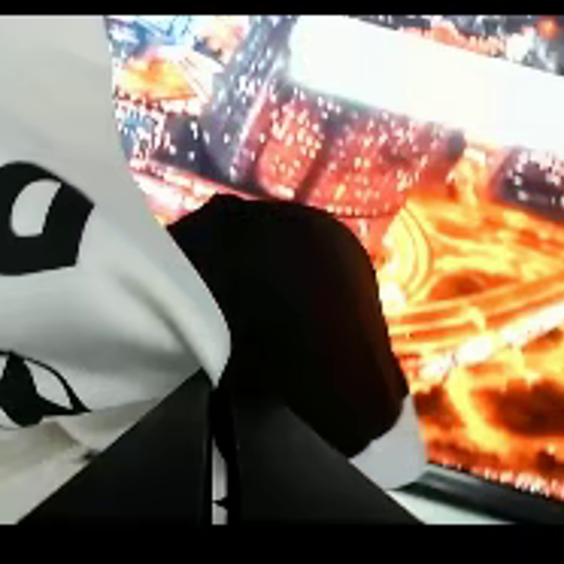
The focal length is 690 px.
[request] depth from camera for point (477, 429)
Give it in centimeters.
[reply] 47.8
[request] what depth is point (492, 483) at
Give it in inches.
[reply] 18.8
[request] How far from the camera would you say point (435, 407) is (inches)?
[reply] 18.9
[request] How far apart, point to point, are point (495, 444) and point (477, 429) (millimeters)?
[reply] 15
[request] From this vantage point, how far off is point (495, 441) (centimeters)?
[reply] 47.7
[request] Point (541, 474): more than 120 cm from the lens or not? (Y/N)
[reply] N
